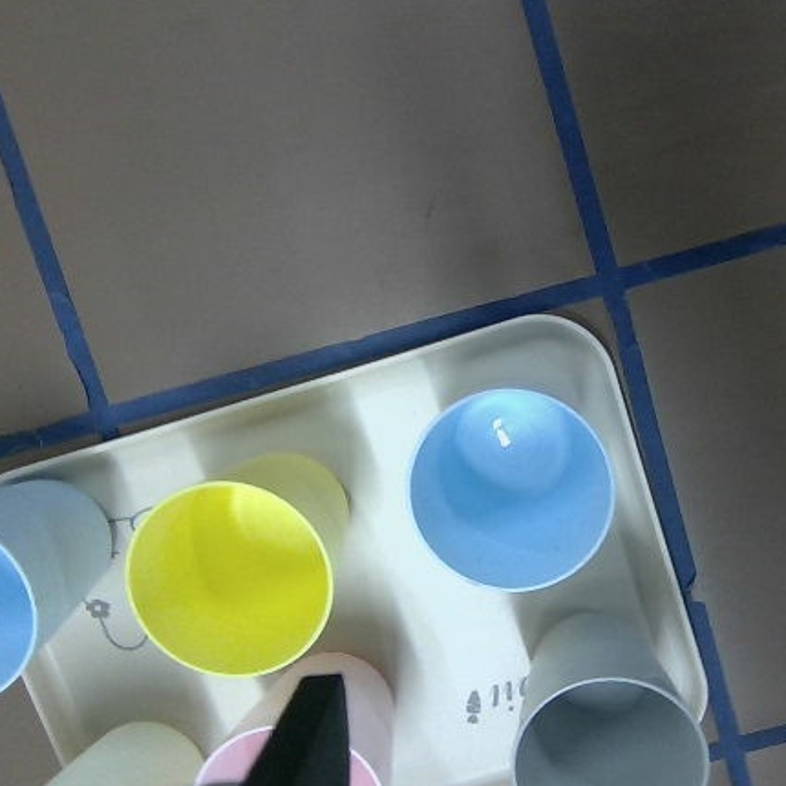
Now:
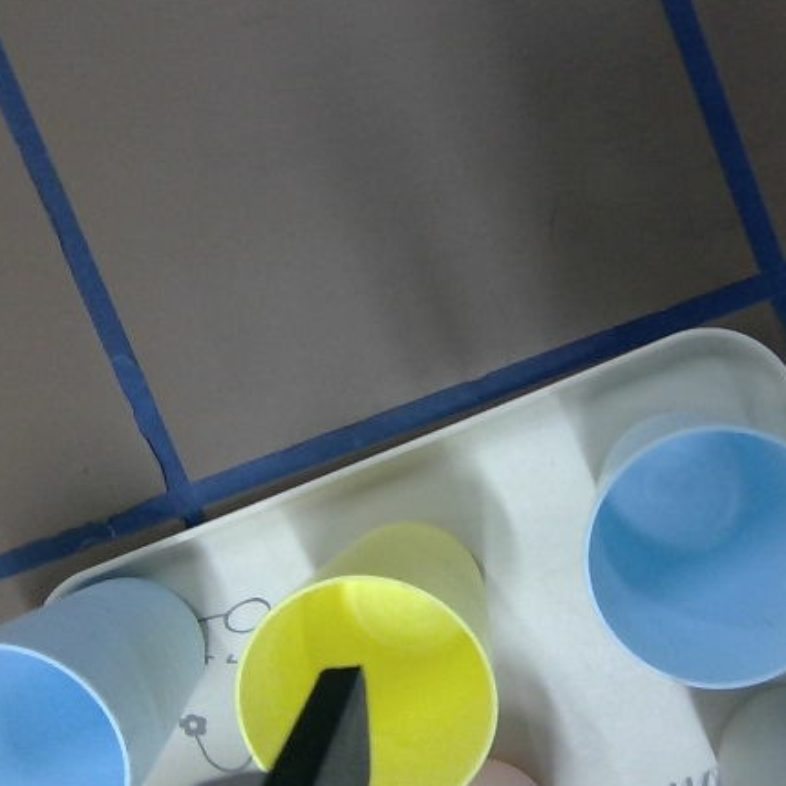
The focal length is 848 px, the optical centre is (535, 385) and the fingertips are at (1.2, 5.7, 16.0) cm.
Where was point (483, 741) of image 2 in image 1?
[319, 622]
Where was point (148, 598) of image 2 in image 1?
[67, 497]
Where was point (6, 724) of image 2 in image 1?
out of view
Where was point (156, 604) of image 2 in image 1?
[72, 502]
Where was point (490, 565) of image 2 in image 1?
[357, 494]
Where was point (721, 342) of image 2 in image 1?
[558, 327]
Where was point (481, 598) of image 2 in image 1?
[341, 519]
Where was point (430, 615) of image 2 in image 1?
[300, 530]
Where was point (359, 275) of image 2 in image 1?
[263, 245]
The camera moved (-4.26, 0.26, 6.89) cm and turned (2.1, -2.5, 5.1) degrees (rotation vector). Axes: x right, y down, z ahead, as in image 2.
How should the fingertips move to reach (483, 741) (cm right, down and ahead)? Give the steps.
In image 1: (319, 622)
Lens distortion: small
Corrected for the turn = (319, 622) rotated by (-2.1, 2.5, -5.1) degrees = (379, 670)
Disparity in x = 379 - 483 = -104 px
Pixels from centre = 379 - 535 = -156 px
Depth = (focal length * move right - pixels from centre * move ahead) / disparity = (848 * (-4.26) - (-156) * 6.89) / (-104) = (-3612.48 - (-1074.84)) / (-104) = -2537.64 / (-104) = 24.4 cm
Right of the camera = (x - centre x) * depth / focal length = (483 - 535) * 24.4 / 848 = -1.5 cm
Down from the camera = (y - centre y) * depth / focal length = (741 - 385) * 24.4 / 848 = 10.2 cm
Offset = (right, down, depth) - fingertips = (-1.5, 10.2, 24.4) - (1.2, 5.7, 16.0) = (-2.7, 4.5, 8.4) cm
Between the fingers? no
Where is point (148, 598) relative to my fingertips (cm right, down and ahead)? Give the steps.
In image 1: (67, 497)
Lens distortion: small
Corrected for the turn = (67, 497) rotated by (-2.1, 2.5, -5.1) degrees = (124, 565)
Disparity in y = 565 - 598 = -33 px
Pixels from centre = 565 - 385 = 180 px
Depth = (focal length * move down - pixels from centre * move ahead) / disparity = (848 * 0.26 - 180 * 6.89) / (-33) = (220.48 - 1240.2) / (-33) = -1019.72 / (-33) = 30.9 cm
Right of the camera = (x - centre x) * depth / focal length = (148 - 535) * 30.9 / 848 = -14.1 cm
Down from the camera = (y - centre y) * depth / focal length = (598 - 385) * 30.9 / 848 = 7.8 cm
Offset = (right, down, depth) - fingertips = (-14.1, 7.8, 30.9) - (1.2, 5.7, 16.0) = (-15.3, 2.1, 14.9) cm
Between the fingers? no
